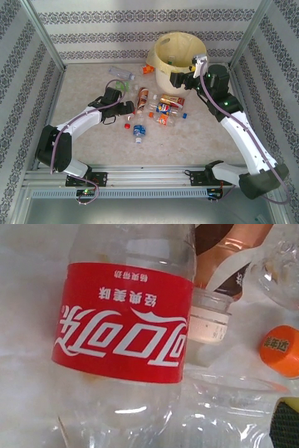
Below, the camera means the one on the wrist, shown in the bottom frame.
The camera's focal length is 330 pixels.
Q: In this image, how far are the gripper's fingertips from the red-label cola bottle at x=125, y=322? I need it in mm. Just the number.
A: 43
